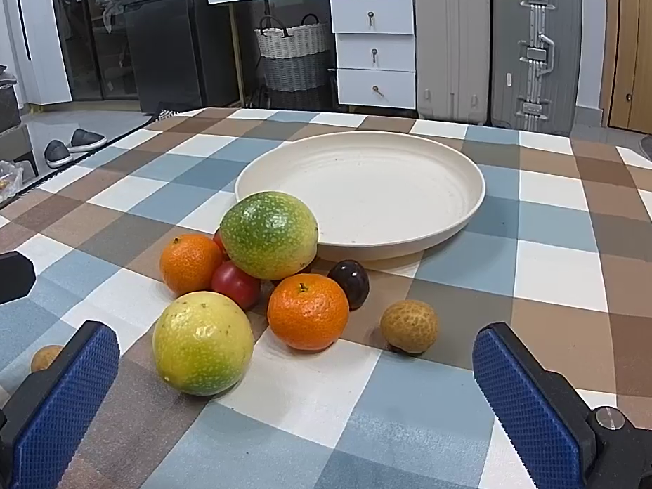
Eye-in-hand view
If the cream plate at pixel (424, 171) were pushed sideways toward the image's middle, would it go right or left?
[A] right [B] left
B
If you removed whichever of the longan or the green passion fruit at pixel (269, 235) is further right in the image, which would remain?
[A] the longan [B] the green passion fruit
B
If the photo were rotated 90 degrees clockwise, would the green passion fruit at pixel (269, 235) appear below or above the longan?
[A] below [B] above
B
